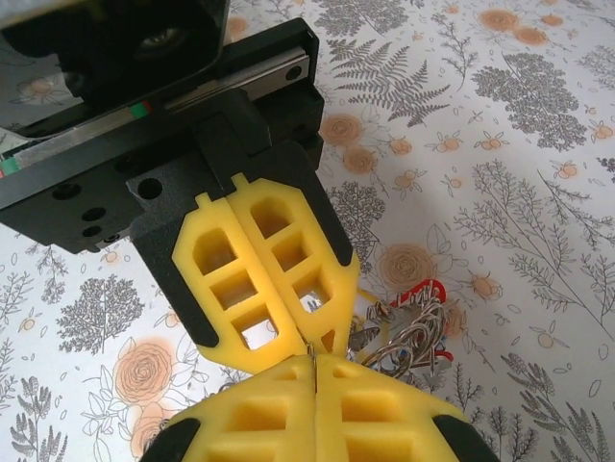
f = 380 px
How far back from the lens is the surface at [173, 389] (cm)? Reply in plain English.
The camera is separated from the surface at [173, 389] by 24.2cm.

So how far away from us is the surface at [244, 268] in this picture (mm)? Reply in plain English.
In this image, the depth of the surface at [244, 268] is roughly 100mm.

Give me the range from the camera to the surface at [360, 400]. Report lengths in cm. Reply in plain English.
The camera is separated from the surface at [360, 400] by 7.0cm.

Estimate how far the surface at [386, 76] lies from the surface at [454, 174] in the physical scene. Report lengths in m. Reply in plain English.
Taking depth into account, the surface at [454, 174] and the surface at [386, 76] are 0.135m apart.

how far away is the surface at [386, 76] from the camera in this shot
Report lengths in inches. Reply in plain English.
The surface at [386, 76] is at a depth of 14.9in.

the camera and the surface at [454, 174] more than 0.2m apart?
yes

